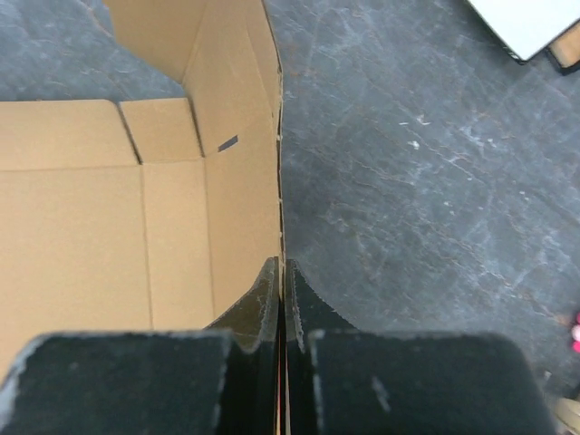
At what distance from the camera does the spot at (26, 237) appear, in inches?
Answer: About 12.5 inches.
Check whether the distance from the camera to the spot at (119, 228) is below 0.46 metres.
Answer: Yep.
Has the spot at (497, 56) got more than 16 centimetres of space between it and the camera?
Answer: Yep.
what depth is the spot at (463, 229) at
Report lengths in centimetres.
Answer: About 34.4 centimetres.
